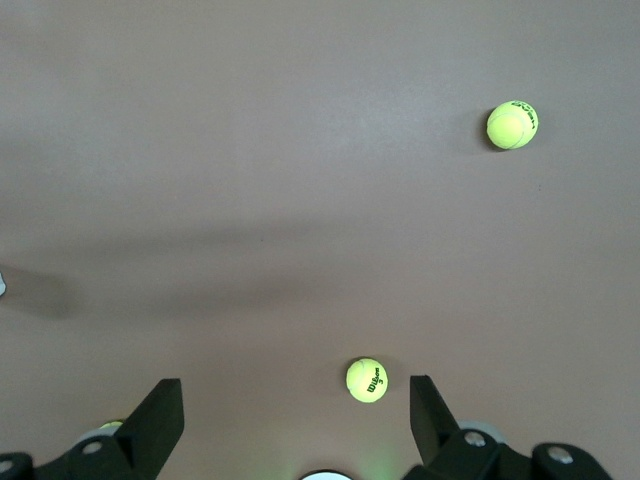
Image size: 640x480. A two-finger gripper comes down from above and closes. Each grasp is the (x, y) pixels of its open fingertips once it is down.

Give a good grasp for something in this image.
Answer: [[340, 380], [391, 373]]

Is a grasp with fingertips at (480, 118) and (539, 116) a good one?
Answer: Yes

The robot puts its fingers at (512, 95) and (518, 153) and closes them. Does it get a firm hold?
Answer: Yes

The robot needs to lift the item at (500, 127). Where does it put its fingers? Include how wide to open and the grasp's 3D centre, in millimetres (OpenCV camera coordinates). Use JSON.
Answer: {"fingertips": [[506, 95], [512, 155]], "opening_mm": 84, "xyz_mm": [269, -166, 552]}

